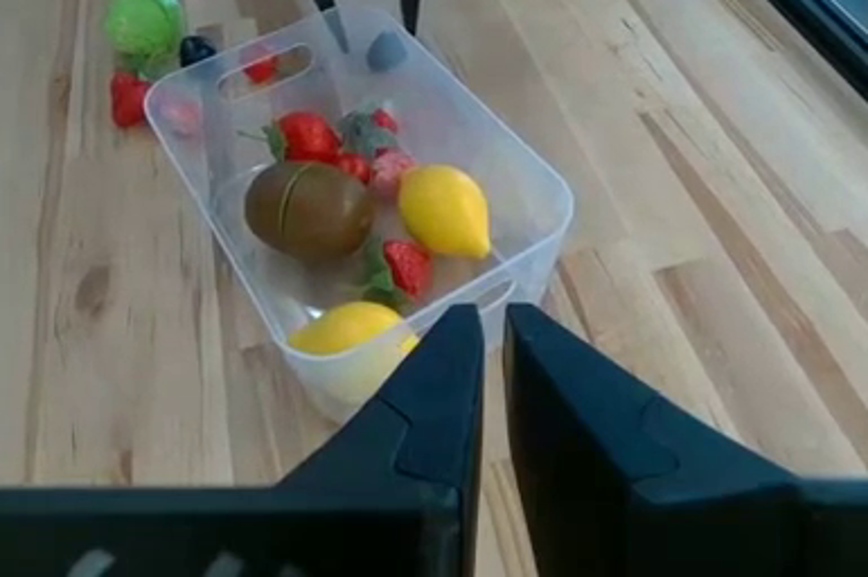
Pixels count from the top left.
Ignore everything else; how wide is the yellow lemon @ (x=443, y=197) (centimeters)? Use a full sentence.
The estimated width of the yellow lemon @ (x=443, y=197) is 4.1 cm.
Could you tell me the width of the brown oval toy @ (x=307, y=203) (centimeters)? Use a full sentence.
The physical width of the brown oval toy @ (x=307, y=203) comes out to 6.3 cm.
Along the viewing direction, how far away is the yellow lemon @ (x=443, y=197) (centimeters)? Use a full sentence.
The estimated depth of the yellow lemon @ (x=443, y=197) from the camera is 33.1 cm.
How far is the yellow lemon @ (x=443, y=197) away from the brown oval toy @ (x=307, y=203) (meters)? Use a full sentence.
The distance of the yellow lemon @ (x=443, y=197) from the brown oval toy @ (x=307, y=203) is about 0.070 m.
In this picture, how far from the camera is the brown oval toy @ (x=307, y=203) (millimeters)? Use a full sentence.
The brown oval toy @ (x=307, y=203) sits 357 mm from the camera.
